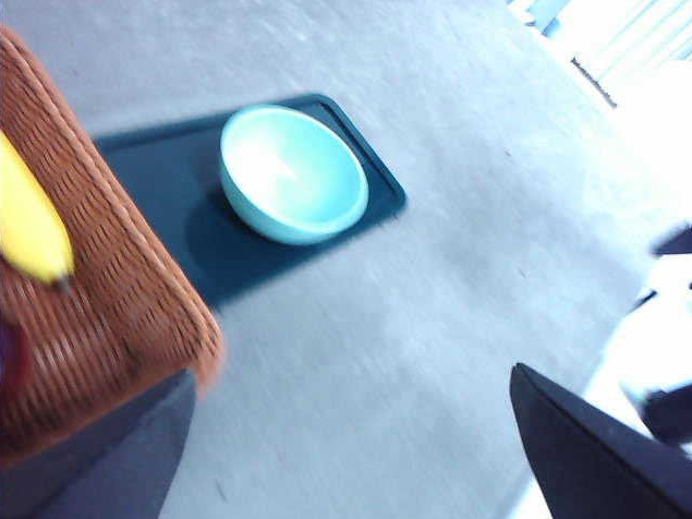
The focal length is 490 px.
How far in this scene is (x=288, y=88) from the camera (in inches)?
20.79

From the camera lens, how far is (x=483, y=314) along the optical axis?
1.623ft

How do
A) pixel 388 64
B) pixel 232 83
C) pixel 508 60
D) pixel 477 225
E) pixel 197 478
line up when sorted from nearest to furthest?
1. pixel 197 478
2. pixel 232 83
3. pixel 477 225
4. pixel 388 64
5. pixel 508 60

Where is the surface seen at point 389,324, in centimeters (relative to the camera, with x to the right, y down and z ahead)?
(3.8, 5.7, 43.3)

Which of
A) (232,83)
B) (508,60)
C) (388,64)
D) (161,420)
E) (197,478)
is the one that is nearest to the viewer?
(161,420)

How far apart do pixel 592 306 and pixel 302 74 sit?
0.43m

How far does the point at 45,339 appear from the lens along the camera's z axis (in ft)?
0.97

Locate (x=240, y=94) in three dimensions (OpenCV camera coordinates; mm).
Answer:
(-104, -163, 491)

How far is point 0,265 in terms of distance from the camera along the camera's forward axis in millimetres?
300

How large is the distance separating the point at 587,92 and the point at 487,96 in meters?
0.32

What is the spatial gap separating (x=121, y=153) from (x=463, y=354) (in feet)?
1.11

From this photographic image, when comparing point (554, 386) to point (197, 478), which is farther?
point (197, 478)

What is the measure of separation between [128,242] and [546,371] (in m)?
0.41

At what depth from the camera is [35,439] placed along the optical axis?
266mm

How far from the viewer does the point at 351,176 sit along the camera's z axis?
43.4 centimetres

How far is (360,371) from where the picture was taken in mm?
394

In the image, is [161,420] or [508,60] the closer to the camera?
[161,420]

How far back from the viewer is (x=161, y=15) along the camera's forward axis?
492 millimetres

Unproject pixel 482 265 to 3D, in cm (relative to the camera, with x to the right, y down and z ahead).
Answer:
(14.7, 0.6, 53.2)

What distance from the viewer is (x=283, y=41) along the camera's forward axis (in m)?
0.57

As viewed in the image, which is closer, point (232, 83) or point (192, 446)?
point (192, 446)

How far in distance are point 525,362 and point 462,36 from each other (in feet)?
1.81

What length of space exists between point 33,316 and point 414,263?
31.7 centimetres
